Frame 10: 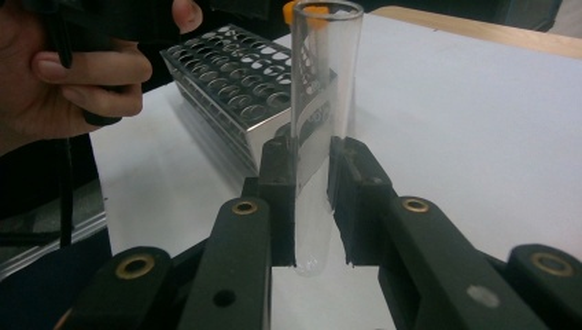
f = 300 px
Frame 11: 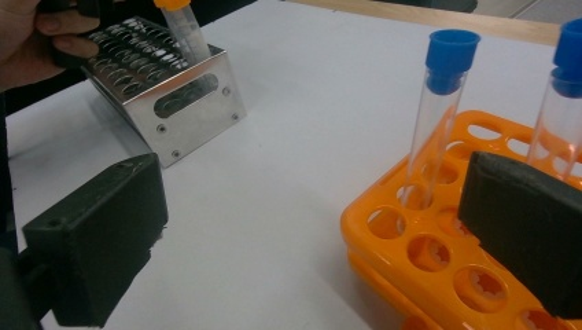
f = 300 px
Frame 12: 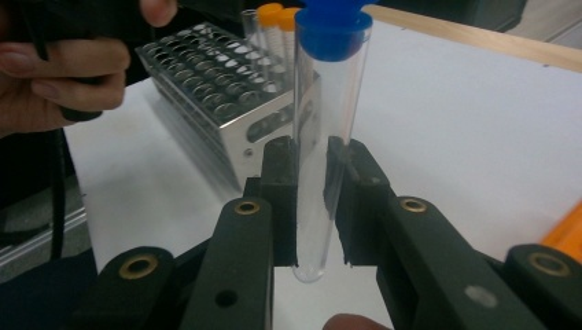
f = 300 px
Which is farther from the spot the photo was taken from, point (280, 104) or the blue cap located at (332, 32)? Point (280, 104)
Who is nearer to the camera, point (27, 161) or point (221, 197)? Point (221, 197)
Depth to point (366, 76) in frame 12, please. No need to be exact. 0.38 m
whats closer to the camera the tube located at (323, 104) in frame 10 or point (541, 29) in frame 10 The tube located at (323, 104) in frame 10
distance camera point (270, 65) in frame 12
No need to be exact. 0.27 m
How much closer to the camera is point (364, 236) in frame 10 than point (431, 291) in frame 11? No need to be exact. 0.04 m
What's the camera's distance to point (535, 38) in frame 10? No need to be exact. 0.41 m
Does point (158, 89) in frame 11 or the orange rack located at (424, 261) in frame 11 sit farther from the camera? Point (158, 89) in frame 11
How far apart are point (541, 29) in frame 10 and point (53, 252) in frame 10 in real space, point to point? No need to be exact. 2.20 m
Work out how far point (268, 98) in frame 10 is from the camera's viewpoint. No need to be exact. 0.24 m
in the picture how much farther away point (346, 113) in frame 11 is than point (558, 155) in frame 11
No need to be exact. 0.19 m
